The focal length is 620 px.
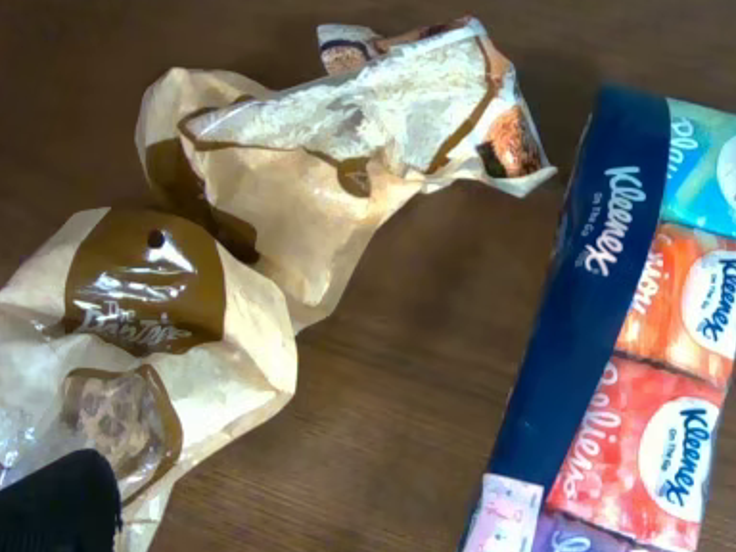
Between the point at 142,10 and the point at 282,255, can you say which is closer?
the point at 282,255

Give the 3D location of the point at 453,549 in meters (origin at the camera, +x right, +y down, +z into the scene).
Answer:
(0.033, 0.105, 0.239)

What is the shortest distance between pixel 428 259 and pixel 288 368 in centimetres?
9.0

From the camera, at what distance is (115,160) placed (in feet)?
1.052

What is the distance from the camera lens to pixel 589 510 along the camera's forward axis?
7.14 inches

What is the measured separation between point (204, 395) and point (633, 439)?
0.469 ft

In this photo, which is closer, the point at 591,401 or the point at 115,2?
the point at 591,401

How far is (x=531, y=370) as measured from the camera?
0.202 meters

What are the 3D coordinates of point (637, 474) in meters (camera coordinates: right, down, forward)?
(0.082, 0.061, 0.182)

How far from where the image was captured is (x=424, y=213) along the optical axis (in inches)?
11.36

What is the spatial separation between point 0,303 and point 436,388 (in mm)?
178

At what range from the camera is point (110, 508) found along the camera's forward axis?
0.325ft

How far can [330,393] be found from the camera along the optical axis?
26.6cm

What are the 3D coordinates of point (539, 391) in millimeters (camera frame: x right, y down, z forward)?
(56, 38, 197)

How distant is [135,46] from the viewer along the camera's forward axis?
0.344 metres

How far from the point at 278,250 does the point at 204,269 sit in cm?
3.5

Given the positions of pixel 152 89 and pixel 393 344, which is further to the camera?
pixel 152 89

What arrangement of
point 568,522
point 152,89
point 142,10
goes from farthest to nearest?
point 142,10 → point 152,89 → point 568,522

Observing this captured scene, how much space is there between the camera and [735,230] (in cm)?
20.1

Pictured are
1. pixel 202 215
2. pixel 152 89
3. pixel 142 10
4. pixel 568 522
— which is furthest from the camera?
pixel 142 10

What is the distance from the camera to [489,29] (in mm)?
321

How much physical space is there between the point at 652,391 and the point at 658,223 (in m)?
0.059

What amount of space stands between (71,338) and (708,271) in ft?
0.747
